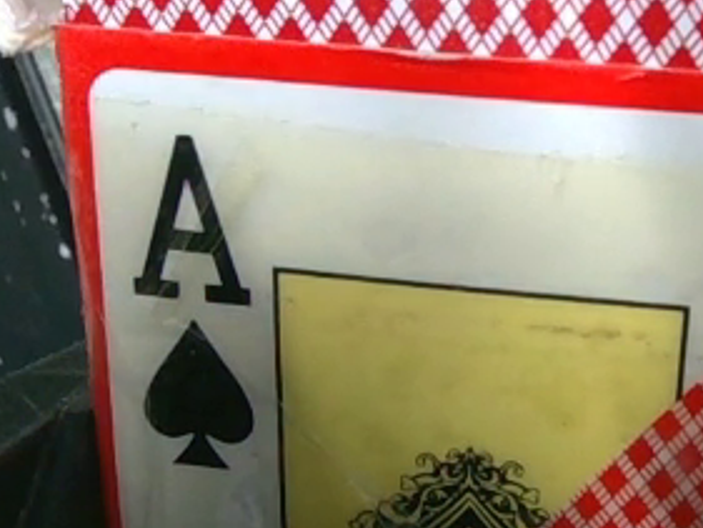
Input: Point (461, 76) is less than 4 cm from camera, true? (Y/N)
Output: N
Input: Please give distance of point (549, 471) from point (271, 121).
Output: Approx. 3.4 cm
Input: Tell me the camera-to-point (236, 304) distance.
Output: Approx. 8.6 cm
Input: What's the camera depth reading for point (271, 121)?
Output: Approx. 7.9 cm
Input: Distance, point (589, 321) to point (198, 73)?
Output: Approx. 3.3 cm
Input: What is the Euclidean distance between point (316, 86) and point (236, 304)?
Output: Approx. 1.9 cm
